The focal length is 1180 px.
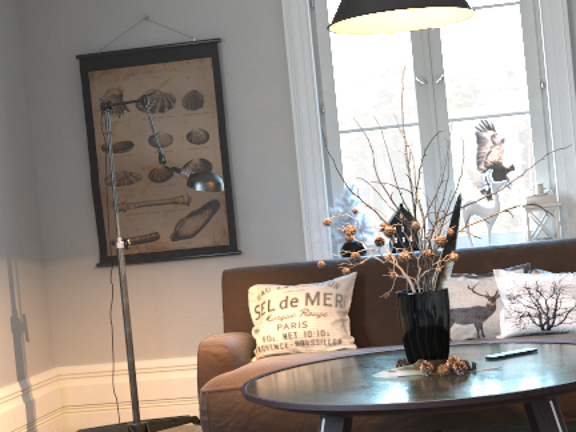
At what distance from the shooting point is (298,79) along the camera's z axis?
614 centimetres

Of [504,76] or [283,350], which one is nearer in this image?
[283,350]

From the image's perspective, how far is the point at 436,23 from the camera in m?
4.16

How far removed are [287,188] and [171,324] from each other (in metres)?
0.96

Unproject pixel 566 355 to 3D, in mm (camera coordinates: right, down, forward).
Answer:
(948, 475, 4010)

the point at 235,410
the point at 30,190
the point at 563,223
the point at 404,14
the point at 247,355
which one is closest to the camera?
the point at 404,14

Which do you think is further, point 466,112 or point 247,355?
point 466,112

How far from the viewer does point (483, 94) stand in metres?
6.04

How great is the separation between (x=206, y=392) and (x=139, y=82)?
1865mm

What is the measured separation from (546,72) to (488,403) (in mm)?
2951

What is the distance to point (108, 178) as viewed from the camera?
248 inches

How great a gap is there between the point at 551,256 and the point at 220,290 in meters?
1.81

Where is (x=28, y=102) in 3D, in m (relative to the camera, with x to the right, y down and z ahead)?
(-1.40, -0.61, 6.41)

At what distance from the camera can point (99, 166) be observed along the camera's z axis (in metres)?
6.31

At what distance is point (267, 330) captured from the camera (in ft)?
17.5

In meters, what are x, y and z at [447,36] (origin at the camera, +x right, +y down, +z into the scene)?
(0.82, -0.92, 6.06)

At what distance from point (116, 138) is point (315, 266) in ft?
4.66

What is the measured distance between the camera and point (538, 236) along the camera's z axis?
5.80m

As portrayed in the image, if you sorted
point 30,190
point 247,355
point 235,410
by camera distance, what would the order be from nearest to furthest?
point 235,410 < point 247,355 < point 30,190

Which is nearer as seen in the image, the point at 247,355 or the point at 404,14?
the point at 404,14

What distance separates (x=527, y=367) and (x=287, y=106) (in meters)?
2.69

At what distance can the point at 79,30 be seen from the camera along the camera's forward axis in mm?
6362

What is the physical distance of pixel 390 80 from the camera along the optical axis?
20.1ft
